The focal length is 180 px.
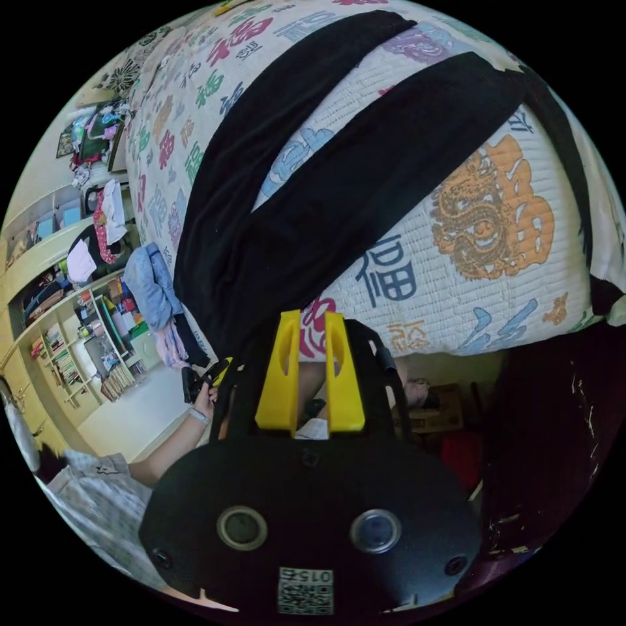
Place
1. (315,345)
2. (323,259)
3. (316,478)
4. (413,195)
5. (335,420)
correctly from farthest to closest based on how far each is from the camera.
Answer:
(315,345)
(323,259)
(413,195)
(335,420)
(316,478)

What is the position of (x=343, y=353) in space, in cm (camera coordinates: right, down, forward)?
(1.5, 1.6, 8.6)

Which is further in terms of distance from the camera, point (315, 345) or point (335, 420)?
point (315, 345)

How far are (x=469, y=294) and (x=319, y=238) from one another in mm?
185

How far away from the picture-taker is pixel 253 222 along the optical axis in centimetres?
23.3

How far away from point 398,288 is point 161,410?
3024mm

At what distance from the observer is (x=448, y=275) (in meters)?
0.164

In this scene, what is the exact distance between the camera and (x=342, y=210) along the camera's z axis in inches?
7.16

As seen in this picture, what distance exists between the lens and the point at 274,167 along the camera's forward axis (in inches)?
7.56

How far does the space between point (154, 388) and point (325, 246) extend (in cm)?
285.6

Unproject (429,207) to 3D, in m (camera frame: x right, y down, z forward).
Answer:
(0.117, -0.113, 0.144)

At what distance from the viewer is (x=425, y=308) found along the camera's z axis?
193 millimetres

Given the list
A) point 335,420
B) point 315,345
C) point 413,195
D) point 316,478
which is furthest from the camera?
point 315,345

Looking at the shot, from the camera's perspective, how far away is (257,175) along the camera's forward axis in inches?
7.91

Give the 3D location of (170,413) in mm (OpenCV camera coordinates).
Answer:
(-2018, 1319, 1959)

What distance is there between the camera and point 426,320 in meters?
0.198

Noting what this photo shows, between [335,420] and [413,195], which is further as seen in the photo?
[413,195]

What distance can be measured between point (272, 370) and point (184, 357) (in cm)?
67.6

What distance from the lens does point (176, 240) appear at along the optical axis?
38.2cm

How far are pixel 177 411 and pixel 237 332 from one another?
278.0 centimetres

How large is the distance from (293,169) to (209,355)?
58.6 cm

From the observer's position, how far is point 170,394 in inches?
79.59

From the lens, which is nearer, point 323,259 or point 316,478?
point 316,478
